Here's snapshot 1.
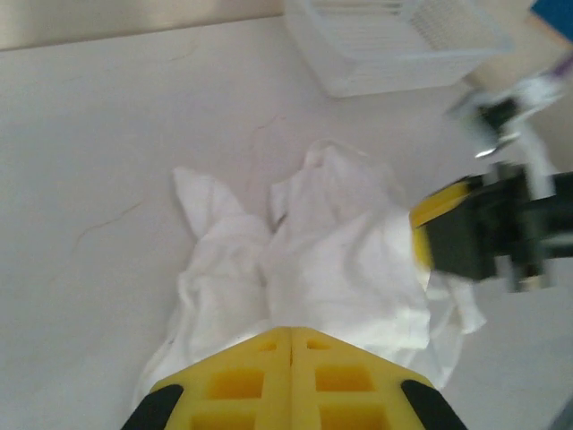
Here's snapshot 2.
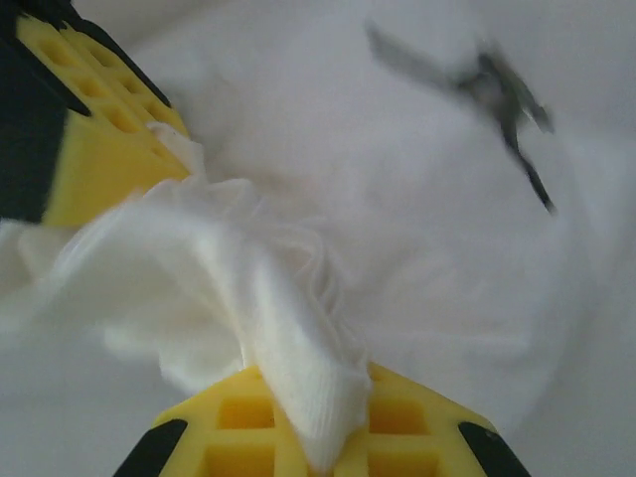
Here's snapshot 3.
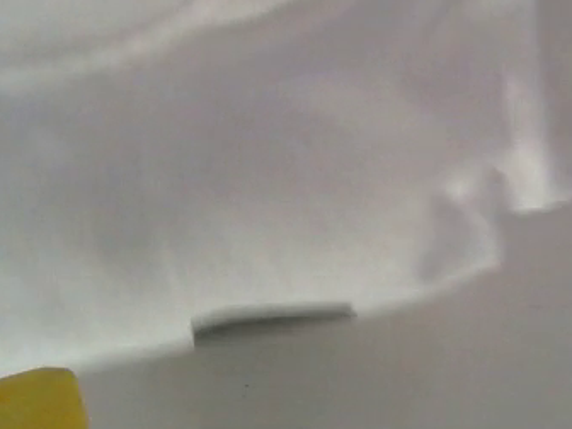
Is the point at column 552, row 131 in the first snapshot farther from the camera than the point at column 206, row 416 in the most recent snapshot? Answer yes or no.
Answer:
yes
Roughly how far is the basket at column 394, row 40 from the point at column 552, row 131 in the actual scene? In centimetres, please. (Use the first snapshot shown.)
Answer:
~33.6 cm
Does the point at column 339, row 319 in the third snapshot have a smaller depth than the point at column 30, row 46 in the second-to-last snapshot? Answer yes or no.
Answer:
no
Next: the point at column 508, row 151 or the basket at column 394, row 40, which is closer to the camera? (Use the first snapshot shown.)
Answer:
the point at column 508, row 151
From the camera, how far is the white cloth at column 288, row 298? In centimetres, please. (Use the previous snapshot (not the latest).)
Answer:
~7.9 cm
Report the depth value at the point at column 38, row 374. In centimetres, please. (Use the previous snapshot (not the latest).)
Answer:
~25.6 cm
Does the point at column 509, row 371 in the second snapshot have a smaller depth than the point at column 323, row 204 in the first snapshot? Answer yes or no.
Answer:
yes
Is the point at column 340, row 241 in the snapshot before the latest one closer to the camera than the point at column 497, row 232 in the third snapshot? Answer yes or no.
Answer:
no
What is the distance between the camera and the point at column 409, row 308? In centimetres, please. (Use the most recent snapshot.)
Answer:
~18.5 cm
